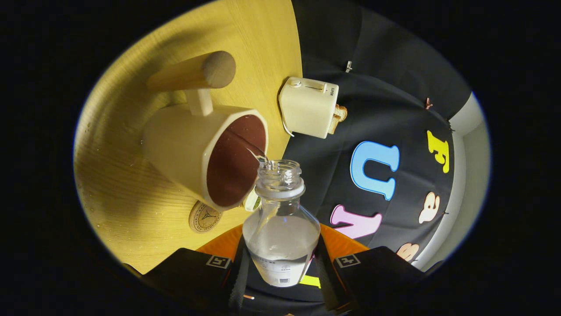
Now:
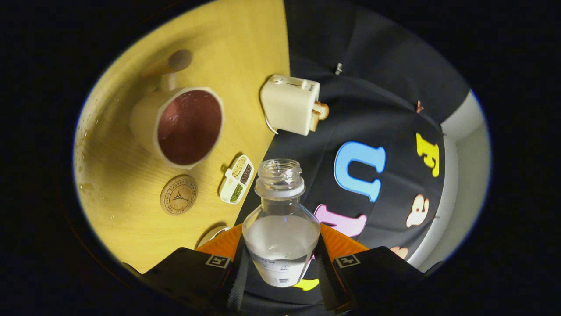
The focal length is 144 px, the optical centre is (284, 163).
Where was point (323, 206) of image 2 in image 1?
[341, 206]
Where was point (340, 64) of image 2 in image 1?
[350, 62]
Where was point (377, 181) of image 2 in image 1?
[391, 180]
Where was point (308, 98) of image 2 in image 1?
[330, 103]
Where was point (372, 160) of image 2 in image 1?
[386, 159]
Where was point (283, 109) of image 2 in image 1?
[304, 113]
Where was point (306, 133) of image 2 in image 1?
[324, 136]
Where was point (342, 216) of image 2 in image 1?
[359, 216]
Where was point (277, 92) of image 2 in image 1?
[298, 96]
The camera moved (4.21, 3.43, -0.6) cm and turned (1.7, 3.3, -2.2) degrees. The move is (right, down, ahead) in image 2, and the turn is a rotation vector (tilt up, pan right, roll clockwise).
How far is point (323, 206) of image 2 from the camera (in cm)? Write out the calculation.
Same point in image 1: (341, 206)
Lens distortion: too large to triangulate
Depth ≈ 62.8 cm
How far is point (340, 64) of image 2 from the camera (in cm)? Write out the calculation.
Same point in image 1: (350, 62)
Lens distortion: too large to triangulate
Depth ≈ 65.8 cm
